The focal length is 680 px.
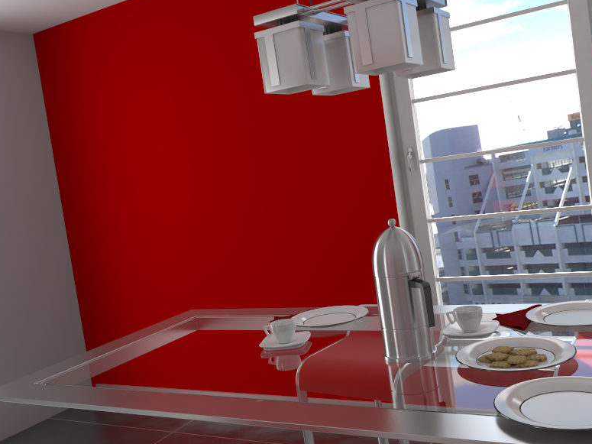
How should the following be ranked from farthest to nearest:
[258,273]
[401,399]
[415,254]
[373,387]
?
[258,273]
[415,254]
[373,387]
[401,399]

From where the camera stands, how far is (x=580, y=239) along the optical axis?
318 cm

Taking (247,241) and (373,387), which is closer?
(373,387)

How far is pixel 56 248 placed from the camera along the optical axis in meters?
4.67

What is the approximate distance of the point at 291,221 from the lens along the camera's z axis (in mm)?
3805

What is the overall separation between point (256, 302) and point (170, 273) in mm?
659

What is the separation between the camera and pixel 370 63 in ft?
4.05

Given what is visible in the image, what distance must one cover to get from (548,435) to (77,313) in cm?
428

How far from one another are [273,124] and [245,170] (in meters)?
0.33

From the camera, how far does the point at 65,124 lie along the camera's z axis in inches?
181

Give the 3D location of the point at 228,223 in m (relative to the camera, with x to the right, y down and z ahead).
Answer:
(-0.40, 0.01, 4.03)

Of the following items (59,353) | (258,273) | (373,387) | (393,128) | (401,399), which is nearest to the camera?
(401,399)

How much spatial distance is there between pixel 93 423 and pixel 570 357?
12.1 feet

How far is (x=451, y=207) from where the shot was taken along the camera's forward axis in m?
3.46

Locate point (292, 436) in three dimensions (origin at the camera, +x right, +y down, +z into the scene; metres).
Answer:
(-0.02, 1.15, 3.63)

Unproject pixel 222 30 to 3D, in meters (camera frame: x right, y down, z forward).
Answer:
(-0.42, -1.10, 3.85)

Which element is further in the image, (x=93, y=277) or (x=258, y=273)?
(x=93, y=277)

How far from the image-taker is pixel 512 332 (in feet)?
4.86

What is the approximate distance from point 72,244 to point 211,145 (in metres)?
1.44

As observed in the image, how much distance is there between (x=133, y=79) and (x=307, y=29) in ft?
10.3

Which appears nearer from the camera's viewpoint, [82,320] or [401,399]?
[401,399]

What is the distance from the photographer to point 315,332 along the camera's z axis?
1715mm

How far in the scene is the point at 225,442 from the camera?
12.1 feet
